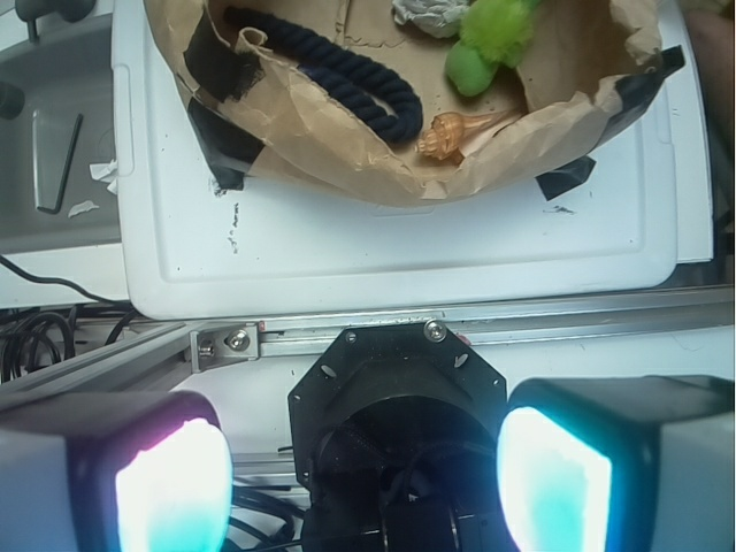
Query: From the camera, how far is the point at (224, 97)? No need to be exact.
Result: 18 cm.
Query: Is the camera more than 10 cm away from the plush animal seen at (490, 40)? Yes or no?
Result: Yes.
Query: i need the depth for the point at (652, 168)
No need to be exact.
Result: 28 cm.
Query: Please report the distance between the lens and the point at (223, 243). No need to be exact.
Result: 30 cm.
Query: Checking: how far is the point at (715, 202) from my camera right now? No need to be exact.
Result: 27 cm.
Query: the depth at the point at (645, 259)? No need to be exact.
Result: 28 cm.
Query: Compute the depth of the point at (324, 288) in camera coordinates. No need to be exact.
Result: 30 cm.
